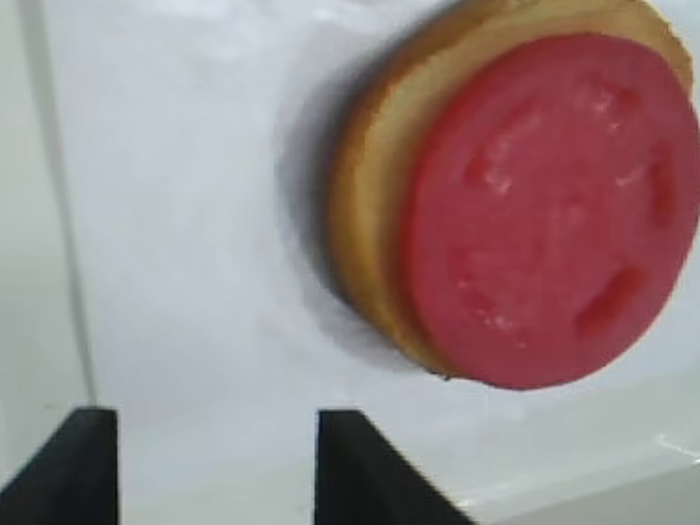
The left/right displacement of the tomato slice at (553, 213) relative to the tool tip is 3 inches right.
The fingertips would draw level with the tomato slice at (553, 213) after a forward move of 4 inches.
